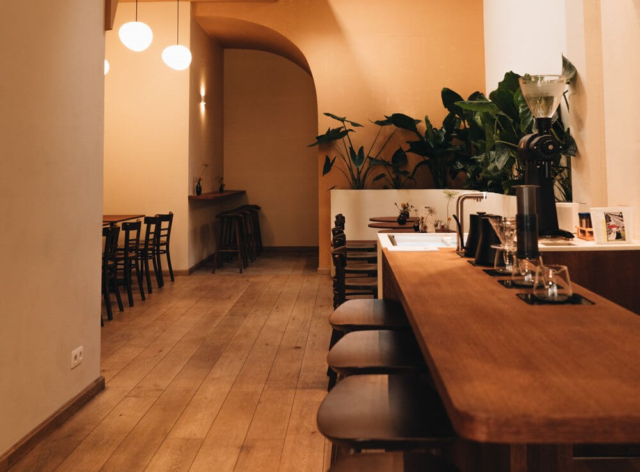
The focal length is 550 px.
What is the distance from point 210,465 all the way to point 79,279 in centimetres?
128

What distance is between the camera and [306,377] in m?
3.50

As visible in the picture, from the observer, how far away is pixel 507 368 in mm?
964

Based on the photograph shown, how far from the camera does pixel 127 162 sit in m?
7.54

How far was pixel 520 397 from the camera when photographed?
83 cm

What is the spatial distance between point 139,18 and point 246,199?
4.16 metres

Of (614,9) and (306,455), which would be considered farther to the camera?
(614,9)

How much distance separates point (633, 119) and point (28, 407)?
325 centimetres

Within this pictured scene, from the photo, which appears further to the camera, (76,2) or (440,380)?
(76,2)

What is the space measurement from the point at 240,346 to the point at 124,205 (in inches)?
165

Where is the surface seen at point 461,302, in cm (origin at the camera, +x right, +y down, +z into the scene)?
(39, 18, 151)

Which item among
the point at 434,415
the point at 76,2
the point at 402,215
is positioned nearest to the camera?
the point at 434,415

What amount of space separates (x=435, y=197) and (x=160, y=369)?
4702 millimetres

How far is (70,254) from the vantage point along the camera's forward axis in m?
2.87

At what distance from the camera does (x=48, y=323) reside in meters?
2.63

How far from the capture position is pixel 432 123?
7816 mm

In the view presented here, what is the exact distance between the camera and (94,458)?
2.42m

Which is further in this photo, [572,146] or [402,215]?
[402,215]

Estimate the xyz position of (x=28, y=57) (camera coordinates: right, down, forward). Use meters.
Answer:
(-1.28, -0.78, 2.43)

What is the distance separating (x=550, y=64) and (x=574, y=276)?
2.66m

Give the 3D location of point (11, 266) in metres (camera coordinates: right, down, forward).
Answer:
(-1.28, 0.13, 2.30)

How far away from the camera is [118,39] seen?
7.41m

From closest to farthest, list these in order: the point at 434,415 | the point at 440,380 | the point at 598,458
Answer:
the point at 440,380 → the point at 434,415 → the point at 598,458
